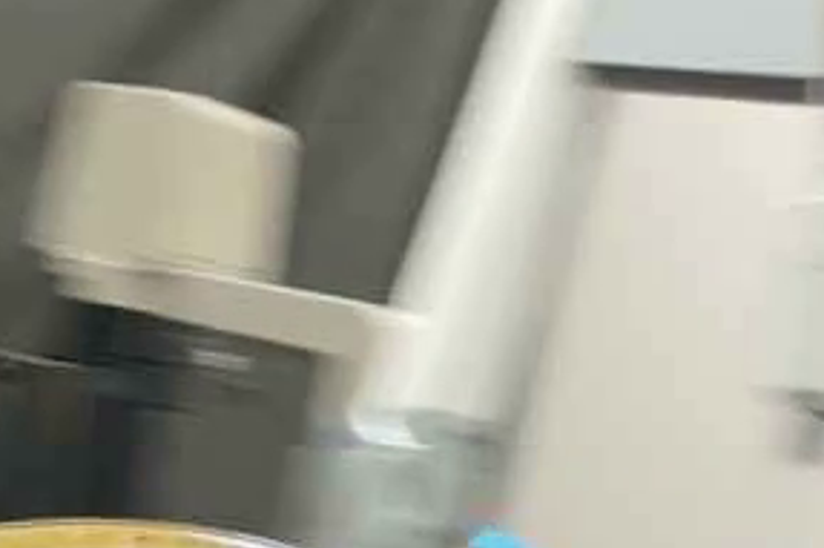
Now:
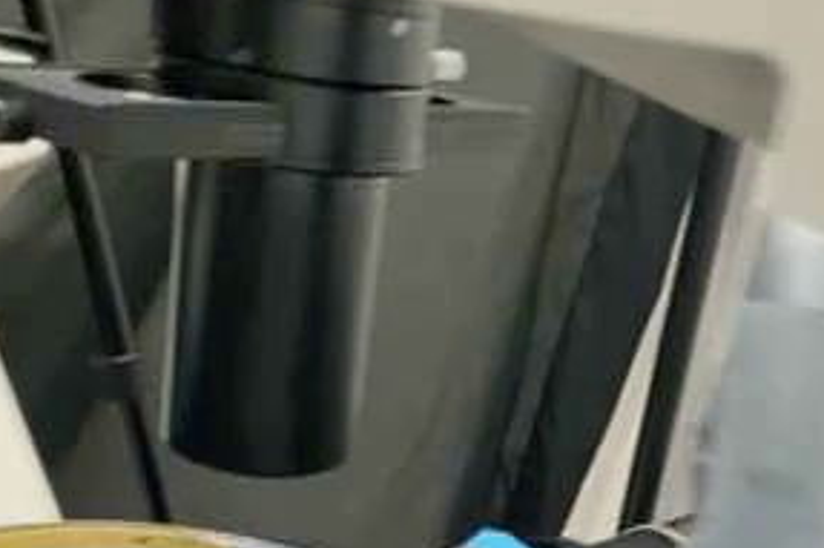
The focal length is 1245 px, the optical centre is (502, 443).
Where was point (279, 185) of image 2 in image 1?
[137, 418]
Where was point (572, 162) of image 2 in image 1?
hidden
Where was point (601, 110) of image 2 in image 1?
hidden
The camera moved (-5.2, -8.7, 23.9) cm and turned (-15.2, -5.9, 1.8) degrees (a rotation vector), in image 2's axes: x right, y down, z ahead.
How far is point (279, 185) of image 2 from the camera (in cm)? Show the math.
Same point in image 1: (137, 418)
Lens distortion: small
With the camera's turn undone = (137, 418) rotated by (15.2, 5.9, -1.8) degrees = (256, 92)
Shift in y = 92 - 185 = -93 px
Pixels from centre = 92 - 443 = -351 px
Depth = (focal length * move down - pixels from centre * move ahead) / shift = (1245 * (-8.7) - (-351) * 23.9) / (-93) = (-10831.5 - (-8388.9)) / (-93) = -2442.6 / (-93) = 26.3 cm
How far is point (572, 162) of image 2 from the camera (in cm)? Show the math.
Same point in image 1: hidden, so can't triangulate
Depth ≈ 107.3 cm
